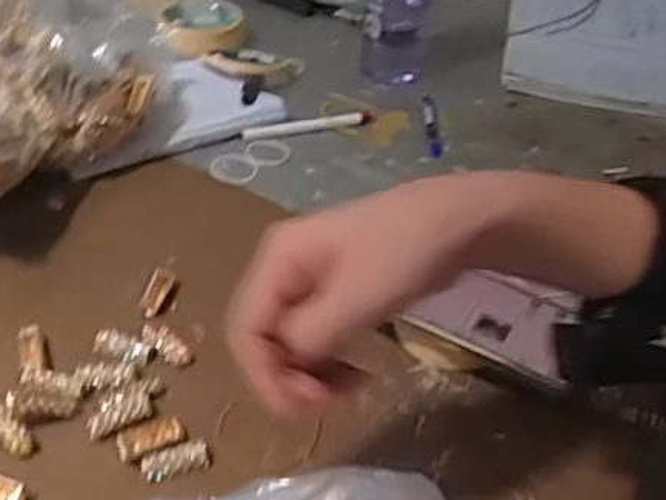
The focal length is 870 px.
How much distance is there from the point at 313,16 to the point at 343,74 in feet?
0.355

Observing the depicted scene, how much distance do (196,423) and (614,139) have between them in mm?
549

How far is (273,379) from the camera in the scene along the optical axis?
38.3 centimetres

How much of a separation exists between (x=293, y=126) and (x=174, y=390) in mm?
340

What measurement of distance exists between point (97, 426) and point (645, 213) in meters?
0.322

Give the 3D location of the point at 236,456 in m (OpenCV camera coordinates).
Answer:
(-0.055, 0.117, 0.498)

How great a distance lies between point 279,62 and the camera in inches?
35.52

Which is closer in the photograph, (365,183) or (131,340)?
(131,340)

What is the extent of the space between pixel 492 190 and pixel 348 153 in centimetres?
42.4

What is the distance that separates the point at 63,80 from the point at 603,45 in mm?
635

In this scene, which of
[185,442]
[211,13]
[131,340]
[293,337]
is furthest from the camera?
[211,13]

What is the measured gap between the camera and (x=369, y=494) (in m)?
0.426

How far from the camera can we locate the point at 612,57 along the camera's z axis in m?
1.007

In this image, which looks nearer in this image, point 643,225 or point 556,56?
point 643,225

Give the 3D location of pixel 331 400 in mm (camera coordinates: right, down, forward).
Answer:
(-1, 68, 392)

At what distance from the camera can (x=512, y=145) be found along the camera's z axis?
2.729 ft

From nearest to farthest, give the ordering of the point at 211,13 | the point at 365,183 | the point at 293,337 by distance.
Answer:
the point at 293,337, the point at 365,183, the point at 211,13

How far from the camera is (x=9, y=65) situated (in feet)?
2.200

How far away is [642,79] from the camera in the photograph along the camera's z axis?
97.7cm

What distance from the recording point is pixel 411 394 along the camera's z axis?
1.819ft

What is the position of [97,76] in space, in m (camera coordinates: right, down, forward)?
(-0.187, -0.138, 0.696)

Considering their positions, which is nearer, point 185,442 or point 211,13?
point 185,442

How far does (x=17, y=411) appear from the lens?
1.630 ft
